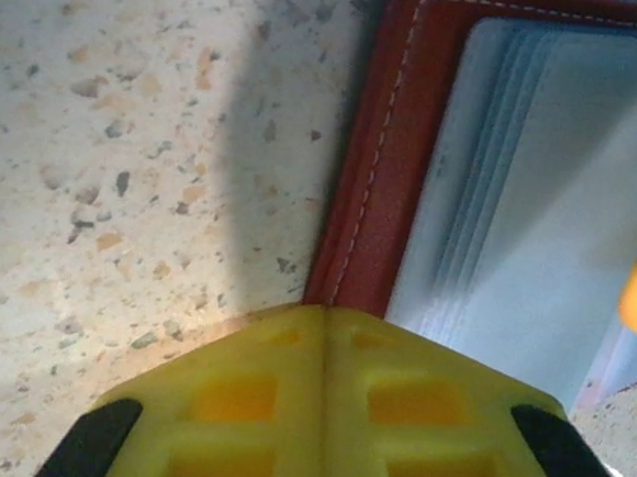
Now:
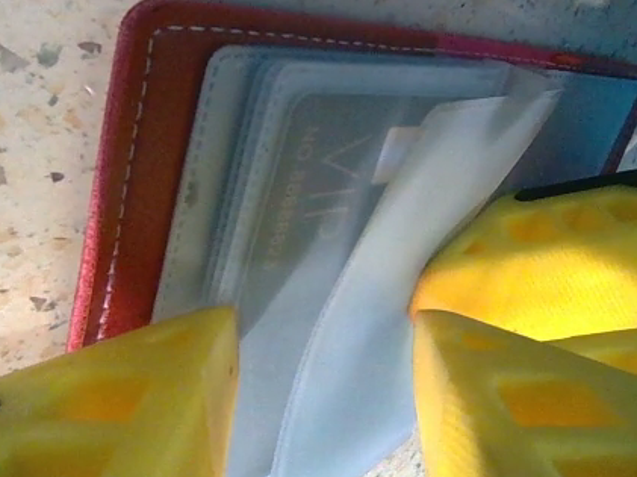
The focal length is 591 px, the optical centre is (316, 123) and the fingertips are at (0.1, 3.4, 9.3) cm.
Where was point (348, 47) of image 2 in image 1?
[581, 21]
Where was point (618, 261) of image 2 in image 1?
out of view
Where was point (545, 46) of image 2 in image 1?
out of view
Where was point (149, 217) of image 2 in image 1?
[397, 185]
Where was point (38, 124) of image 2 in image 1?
[308, 81]
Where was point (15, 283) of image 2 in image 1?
[268, 243]
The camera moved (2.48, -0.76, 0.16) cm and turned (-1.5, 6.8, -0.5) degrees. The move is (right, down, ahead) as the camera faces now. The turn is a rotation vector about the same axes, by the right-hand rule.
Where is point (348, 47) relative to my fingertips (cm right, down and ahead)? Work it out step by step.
In image 1: (581, 21)
Lens distortion: small
With the camera's turn undone = (581, 21) rotated by (1.5, -6.8, 0.5) degrees = (503, 12)
Disparity in x = 503 - 348 = 155 px
Pixels from centre = 503 - 316 = 187 px
Depth = (focal length * move right - pixels from centre * move ahead) / disparity = (591 * 2.48 - 187 * 0.16) / 155 = (1465.68 - 29.92) / 155 = 1435.76 / 155 = 9.3 cm
Right of the camera = (x - centre x) * depth / focal length = (348 - 316) * 9.3 / 591 = 0.5 cm
Down from the camera = (y - centre y) * depth / focal length = (47 - 123) * 9.3 / 591 = -1.2 cm
From the fingertips = (right, down, depth) - fingertips = (0.5, -1.2, 9.3) - (0.1, 3.4, 9.3) = (0.4, -4.6, 0.0) cm
Is that point where the fingertips would close? no
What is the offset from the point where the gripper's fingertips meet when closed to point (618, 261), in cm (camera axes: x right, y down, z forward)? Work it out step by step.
In image 1: out of view, so can't triangulate
Estimated depth: about 12.6 cm
Right of the camera = (x - centre x) * depth / focal length = (618 - 316) * 12.6 / 591 = 6.4 cm
Down from the camera = (y - centre y) * depth / focal length = (261 - 123) * 12.6 / 591 = 2.9 cm
From the fingertips = (right, down, depth) - fingertips = (6.4, 2.9, 12.6) - (0.1, 3.4, 9.3) = (6.3, -0.5, 3.3) cm
Is that point where the fingertips would close? no
